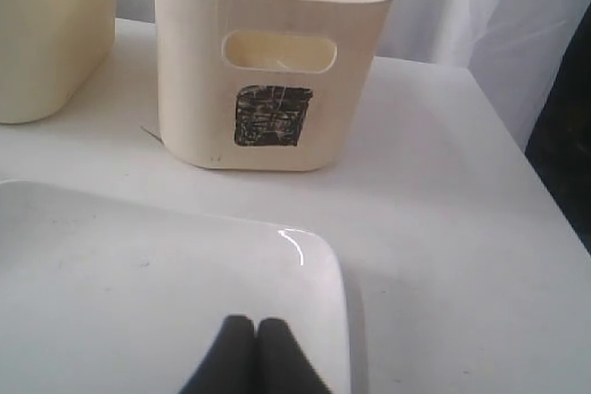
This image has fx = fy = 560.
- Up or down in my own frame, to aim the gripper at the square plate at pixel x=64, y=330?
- down
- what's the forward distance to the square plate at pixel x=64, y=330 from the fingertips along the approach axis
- 6.2 inches
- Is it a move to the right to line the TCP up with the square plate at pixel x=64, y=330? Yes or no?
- no
